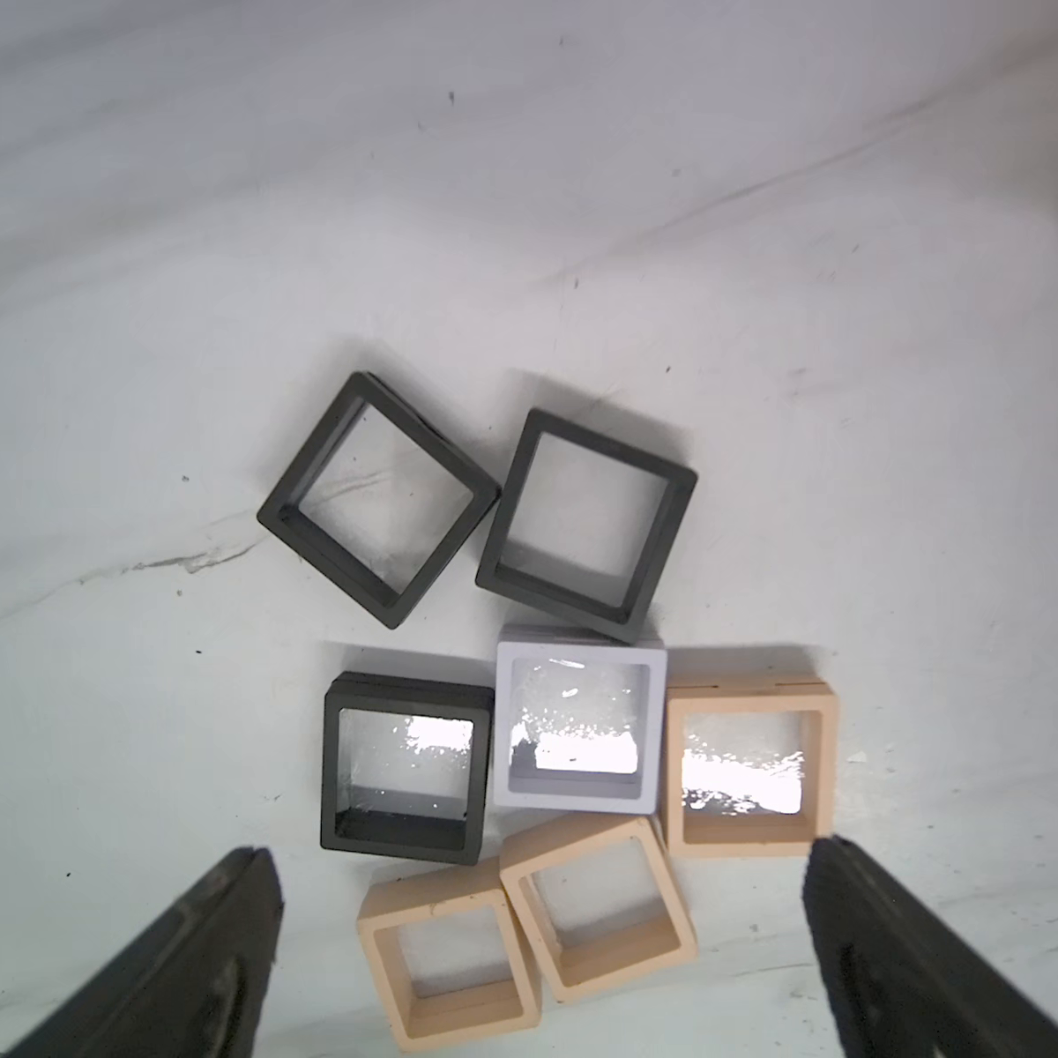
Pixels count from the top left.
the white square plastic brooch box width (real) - 7.2cm.
